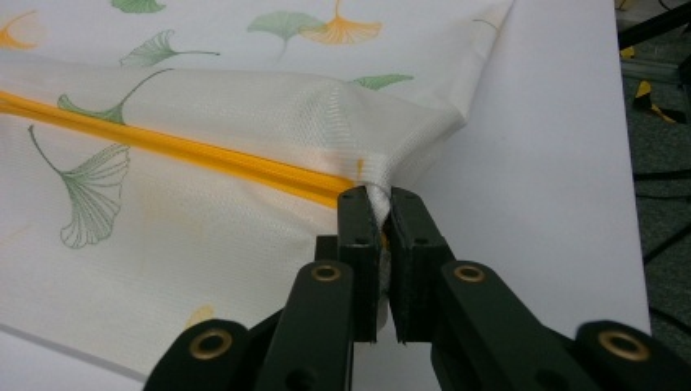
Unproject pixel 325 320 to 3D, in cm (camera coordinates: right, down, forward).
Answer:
(-0.3, 2.1, 5.9)

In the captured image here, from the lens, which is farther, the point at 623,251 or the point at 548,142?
the point at 548,142

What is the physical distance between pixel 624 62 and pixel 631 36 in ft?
0.33

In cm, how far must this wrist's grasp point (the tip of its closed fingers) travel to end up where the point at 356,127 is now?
3.5

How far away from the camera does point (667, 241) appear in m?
0.79

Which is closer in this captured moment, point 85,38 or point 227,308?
point 227,308

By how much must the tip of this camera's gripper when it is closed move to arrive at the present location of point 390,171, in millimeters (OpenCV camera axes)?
(6, -16, 0)

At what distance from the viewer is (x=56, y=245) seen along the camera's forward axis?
0.16 metres

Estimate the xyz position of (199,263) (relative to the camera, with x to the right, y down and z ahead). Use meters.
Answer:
(-0.059, 0.027, 0.144)

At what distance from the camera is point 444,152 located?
0.18 meters

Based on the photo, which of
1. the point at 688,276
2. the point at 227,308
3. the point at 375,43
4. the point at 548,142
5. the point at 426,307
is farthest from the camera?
the point at 688,276

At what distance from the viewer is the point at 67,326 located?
0.432 feet

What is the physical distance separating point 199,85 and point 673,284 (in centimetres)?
99.6

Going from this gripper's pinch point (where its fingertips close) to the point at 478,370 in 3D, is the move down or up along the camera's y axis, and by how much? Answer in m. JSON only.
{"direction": "down", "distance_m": 0.018}

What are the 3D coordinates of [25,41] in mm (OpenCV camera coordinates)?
(-219, -106, 242)

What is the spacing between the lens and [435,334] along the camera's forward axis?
0.08 m

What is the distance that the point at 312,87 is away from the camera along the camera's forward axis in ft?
0.46

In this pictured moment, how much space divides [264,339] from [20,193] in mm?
184

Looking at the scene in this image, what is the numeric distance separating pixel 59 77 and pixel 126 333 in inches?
5.75

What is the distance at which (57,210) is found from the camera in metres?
0.17

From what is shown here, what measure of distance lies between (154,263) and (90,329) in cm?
3.1

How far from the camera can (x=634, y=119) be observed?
0.97 meters

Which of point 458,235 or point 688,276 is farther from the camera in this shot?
point 688,276

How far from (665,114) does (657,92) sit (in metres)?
0.09

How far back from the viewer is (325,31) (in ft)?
0.77

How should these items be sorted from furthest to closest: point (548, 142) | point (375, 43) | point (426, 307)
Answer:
point (375, 43)
point (548, 142)
point (426, 307)

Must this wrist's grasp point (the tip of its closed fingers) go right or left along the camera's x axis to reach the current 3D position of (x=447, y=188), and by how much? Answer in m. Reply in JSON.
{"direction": "right", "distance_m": 0.040}
